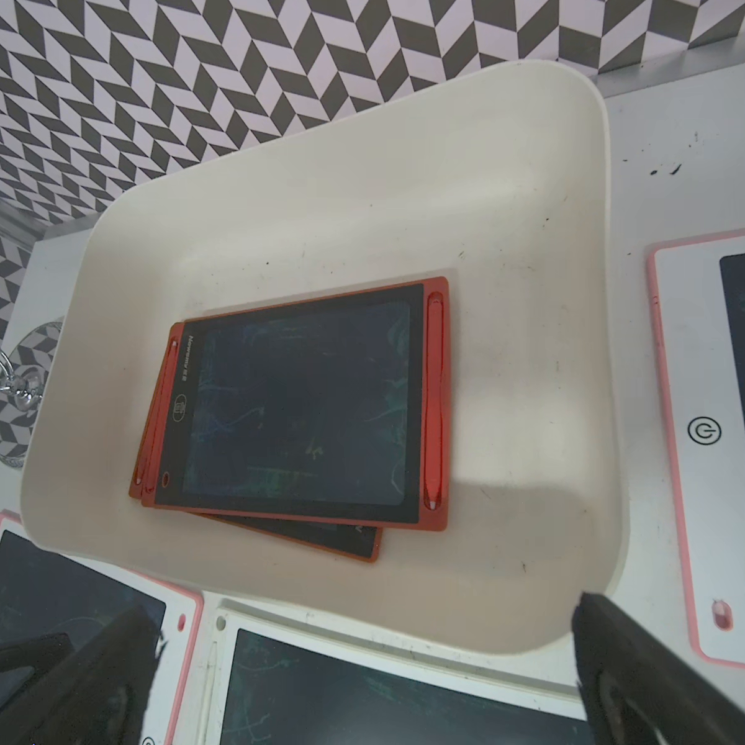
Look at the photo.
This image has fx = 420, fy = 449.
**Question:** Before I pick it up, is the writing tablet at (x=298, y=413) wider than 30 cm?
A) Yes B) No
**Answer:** B

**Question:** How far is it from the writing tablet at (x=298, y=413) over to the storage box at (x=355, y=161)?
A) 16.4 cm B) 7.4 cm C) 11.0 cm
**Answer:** A

